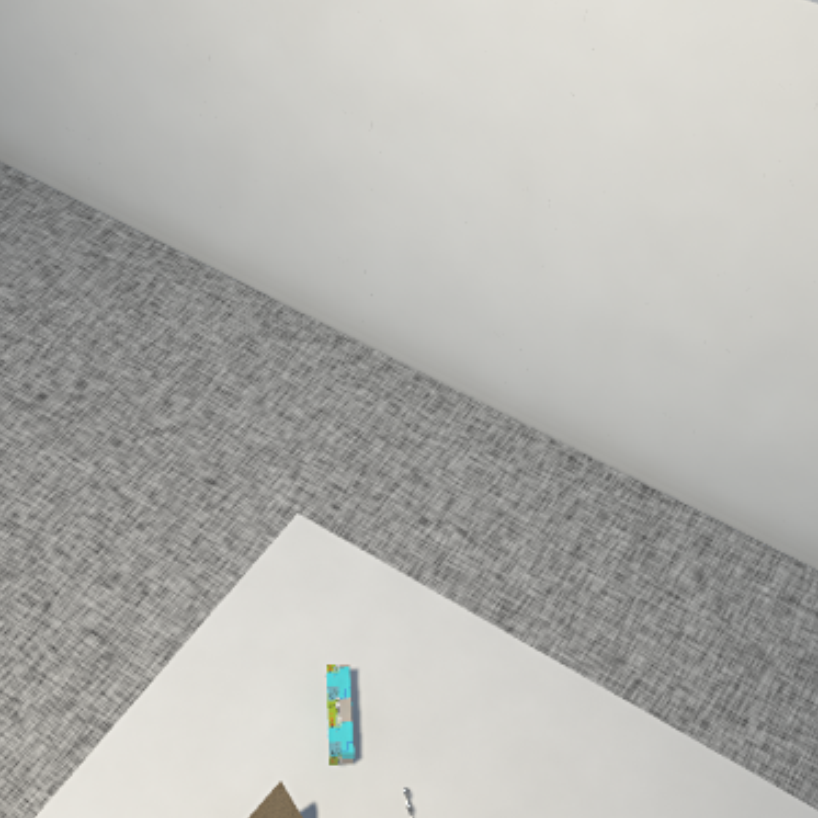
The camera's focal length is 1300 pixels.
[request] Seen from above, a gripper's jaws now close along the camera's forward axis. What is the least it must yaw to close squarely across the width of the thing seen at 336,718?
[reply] approximately 86°
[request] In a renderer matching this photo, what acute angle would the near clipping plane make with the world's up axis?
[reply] approximately 50°
